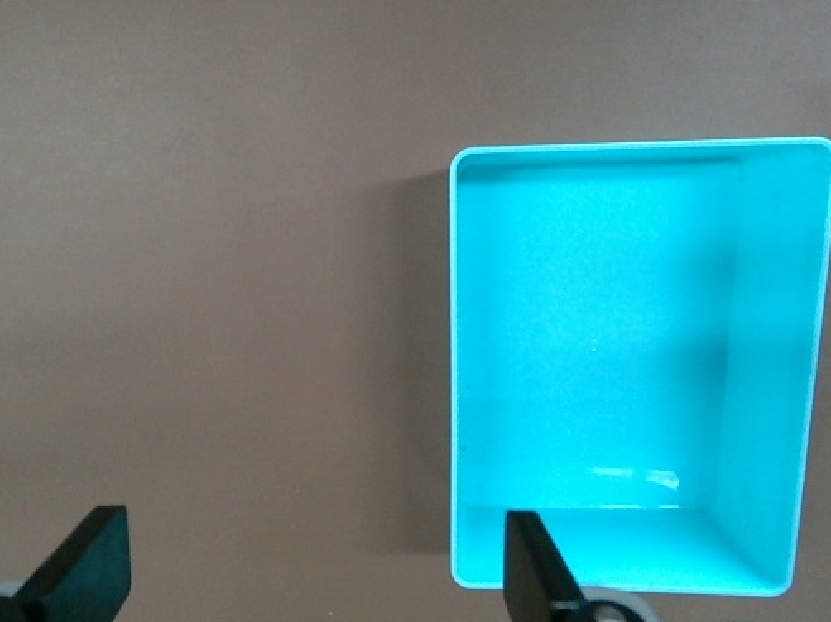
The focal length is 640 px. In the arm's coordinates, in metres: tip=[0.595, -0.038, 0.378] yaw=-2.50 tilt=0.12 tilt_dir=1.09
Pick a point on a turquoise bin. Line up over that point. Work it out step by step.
Turquoise bin: pixel (638, 282)
Where the gripper would land: (395, 288)
Error right in the image ≈ 0.196 m
Error up in the image ≈ 0.005 m
Image right, in the arm's axes = (cos(yaw), sin(yaw)) = (cos(-2.50), sin(-2.50)) = (-0.801, -0.598)
Image up, in the arm's axes = (-sin(yaw), cos(yaw)) = (0.598, -0.801)
Move = error right × image right + error up × image up = 0.196 × (-0.801, -0.598) + 0.005 × (0.598, -0.801) = (-0.154, -0.121) m
New position = tip + move = (0.595, -0.038) + (-0.154, -0.121) = (0.441, -0.159) m
Length of the move = √((-0.154)² + (-0.121)²) = 0.196 m
Lined up to begin with (within 0.02 m)? 0.196 ≥ 0.02, so no
